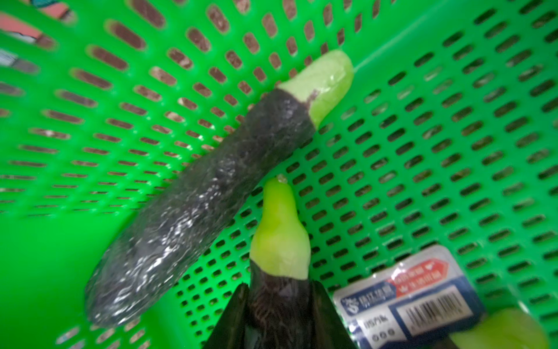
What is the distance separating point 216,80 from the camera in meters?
0.065

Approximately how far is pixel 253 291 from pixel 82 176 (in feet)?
0.246

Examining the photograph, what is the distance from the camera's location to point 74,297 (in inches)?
3.78

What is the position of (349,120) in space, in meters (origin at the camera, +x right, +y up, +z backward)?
(0.035, 0.026, -0.094)

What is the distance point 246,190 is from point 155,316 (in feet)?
0.346

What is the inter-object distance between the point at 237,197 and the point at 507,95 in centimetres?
11.6

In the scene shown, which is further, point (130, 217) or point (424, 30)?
point (130, 217)

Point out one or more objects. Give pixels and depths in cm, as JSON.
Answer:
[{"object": "eggplant", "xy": [280, 256], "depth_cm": 7.3}, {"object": "green basket", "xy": [453, 90], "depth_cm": 8.2}]

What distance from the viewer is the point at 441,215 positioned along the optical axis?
0.085 m

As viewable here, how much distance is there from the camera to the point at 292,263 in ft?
0.241

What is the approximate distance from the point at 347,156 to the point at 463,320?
82 millimetres

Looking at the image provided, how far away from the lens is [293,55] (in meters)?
0.070

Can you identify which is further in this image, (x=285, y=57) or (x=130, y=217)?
(x=130, y=217)

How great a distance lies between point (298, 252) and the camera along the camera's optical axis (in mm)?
75

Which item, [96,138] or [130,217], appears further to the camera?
[130,217]

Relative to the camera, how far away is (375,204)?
9.4 cm

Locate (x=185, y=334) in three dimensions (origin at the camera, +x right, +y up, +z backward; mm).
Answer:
(-59, -93, -126)

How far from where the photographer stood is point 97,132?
0.061 m
